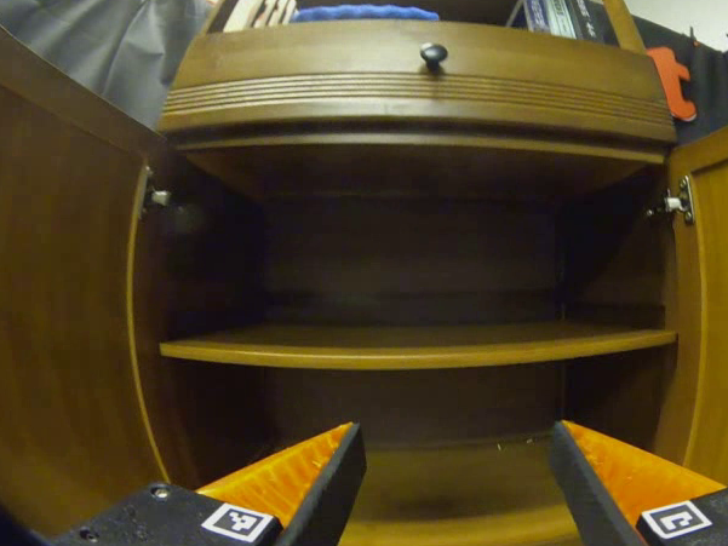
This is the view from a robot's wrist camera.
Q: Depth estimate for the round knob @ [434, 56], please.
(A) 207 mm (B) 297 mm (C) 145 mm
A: B
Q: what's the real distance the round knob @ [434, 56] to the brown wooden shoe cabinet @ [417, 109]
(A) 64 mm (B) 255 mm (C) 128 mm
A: A
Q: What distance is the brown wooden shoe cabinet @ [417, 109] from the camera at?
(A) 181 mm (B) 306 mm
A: B
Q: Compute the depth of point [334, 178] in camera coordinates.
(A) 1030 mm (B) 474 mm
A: B
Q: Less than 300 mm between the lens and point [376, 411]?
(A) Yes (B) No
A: B
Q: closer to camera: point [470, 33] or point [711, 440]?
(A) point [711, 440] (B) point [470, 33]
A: A
